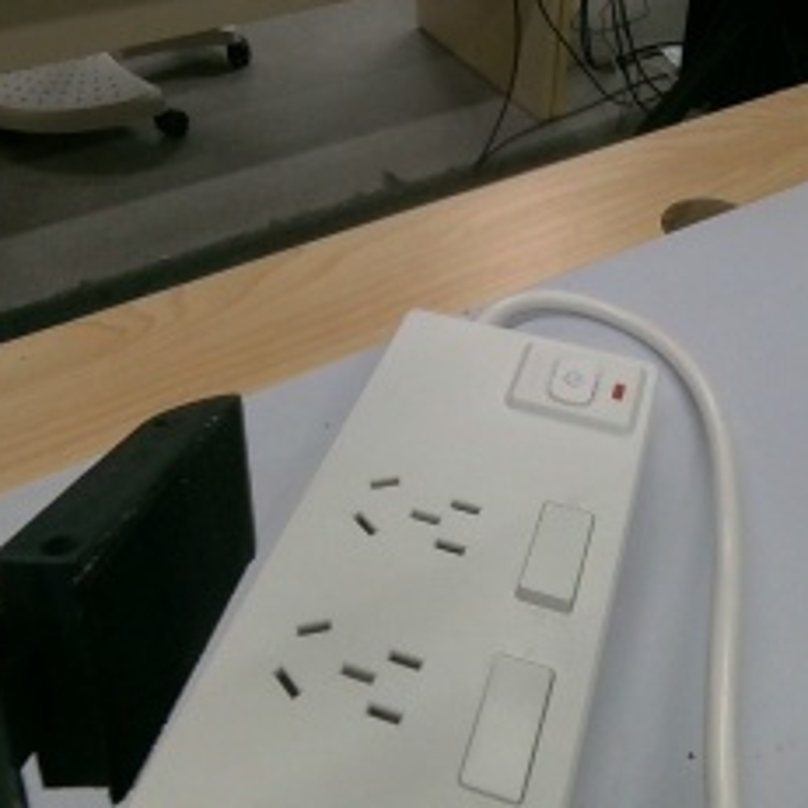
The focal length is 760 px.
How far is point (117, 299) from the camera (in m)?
1.266
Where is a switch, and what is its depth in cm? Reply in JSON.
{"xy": [515, 690], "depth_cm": 16.9}
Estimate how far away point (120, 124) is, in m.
1.546
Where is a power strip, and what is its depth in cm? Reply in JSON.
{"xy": [390, 690], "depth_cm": 17.0}
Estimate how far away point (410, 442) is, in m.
0.217
